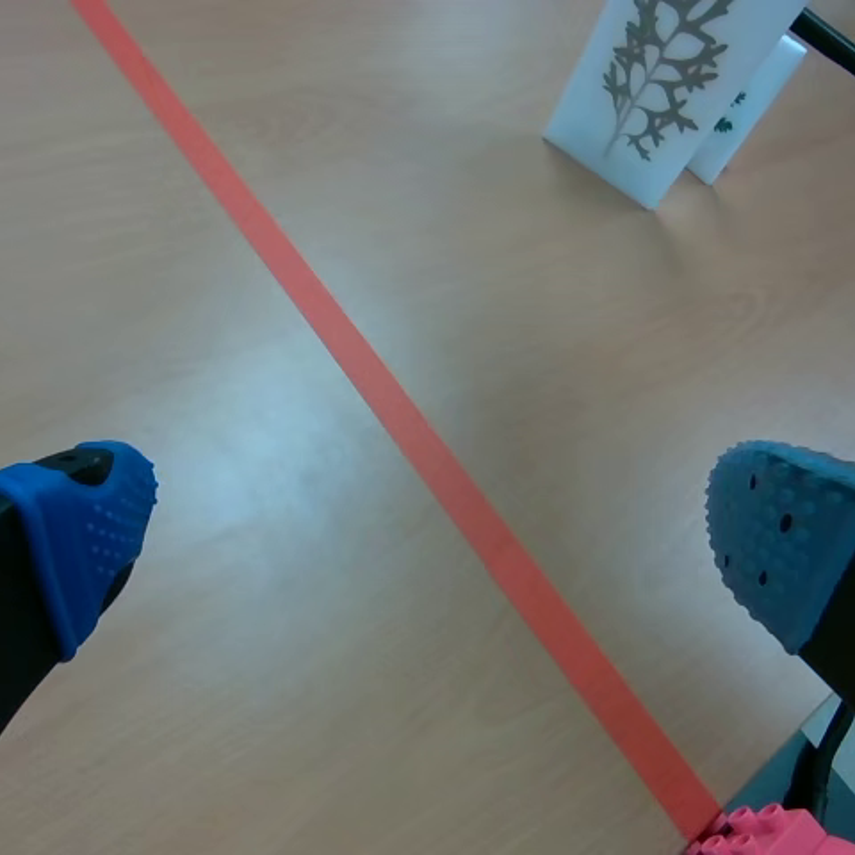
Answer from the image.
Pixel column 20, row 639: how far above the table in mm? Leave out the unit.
169
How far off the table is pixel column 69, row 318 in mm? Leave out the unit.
0
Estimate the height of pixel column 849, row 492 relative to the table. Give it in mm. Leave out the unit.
201
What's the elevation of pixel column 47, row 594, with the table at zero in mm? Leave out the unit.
169
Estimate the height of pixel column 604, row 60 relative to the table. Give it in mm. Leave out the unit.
57
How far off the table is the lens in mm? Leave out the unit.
260
